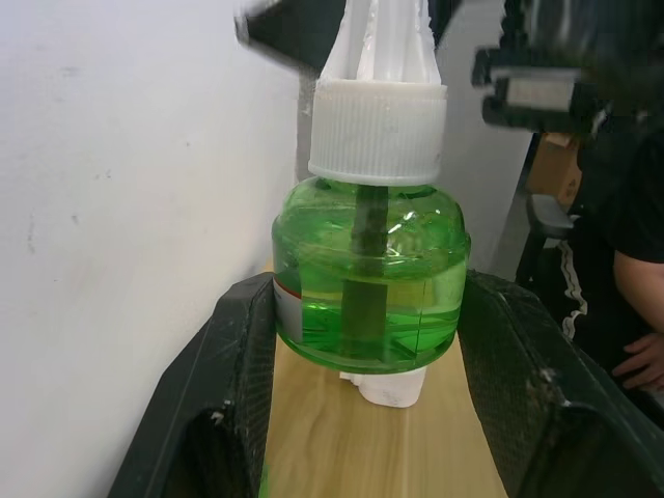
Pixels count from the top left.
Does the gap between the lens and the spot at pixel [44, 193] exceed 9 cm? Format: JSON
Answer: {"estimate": true}
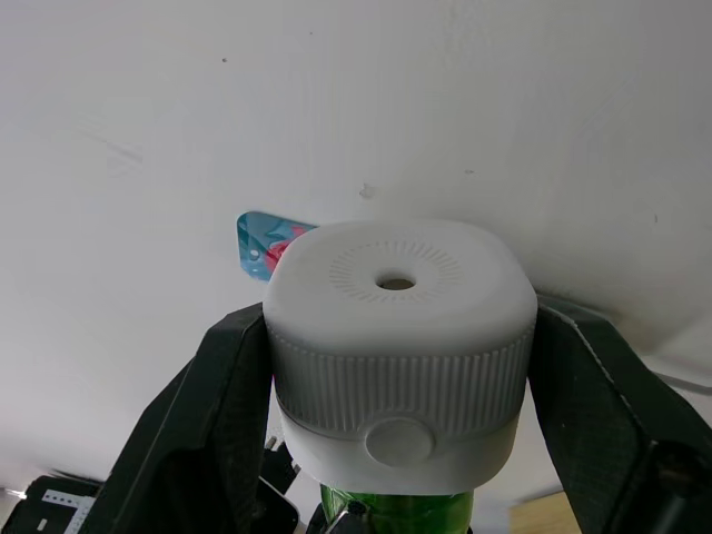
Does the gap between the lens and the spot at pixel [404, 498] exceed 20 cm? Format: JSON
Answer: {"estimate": false}
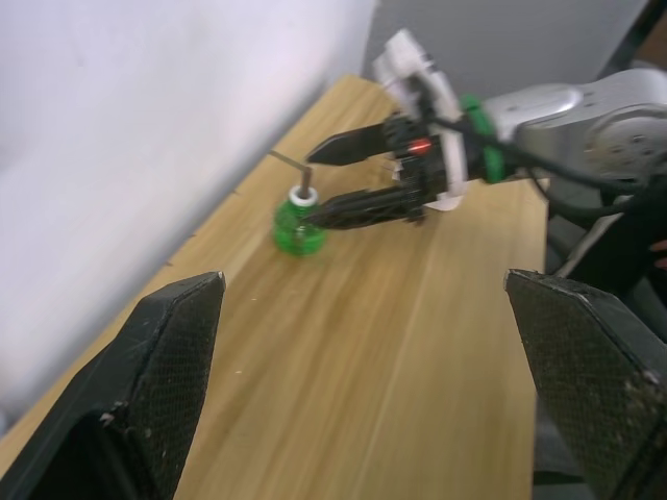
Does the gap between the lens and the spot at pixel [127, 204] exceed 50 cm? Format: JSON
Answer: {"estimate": false}
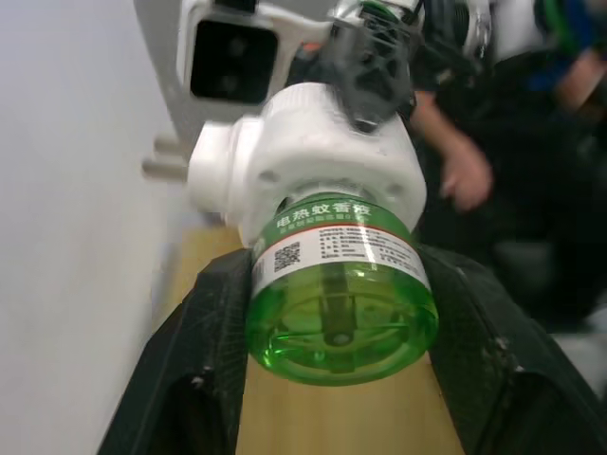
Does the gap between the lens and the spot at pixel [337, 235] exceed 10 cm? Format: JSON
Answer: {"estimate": false}
